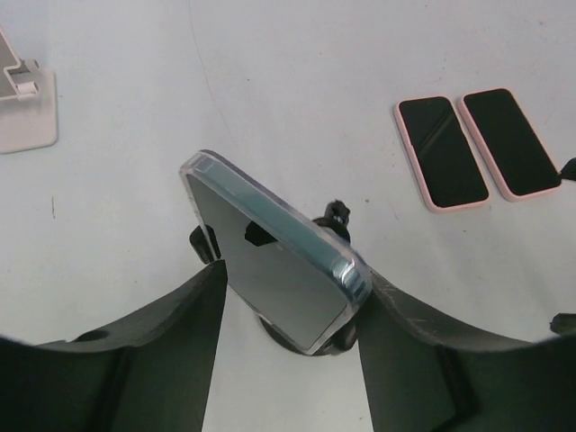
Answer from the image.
Would cropping away the right half of this picture keep the phone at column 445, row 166 in view? Format: JSON
Answer: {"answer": "no"}
Which of the gripper's sides, left or right, faces away from the phone from the wrist camera's view? Format: JSON
Answer: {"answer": "left"}
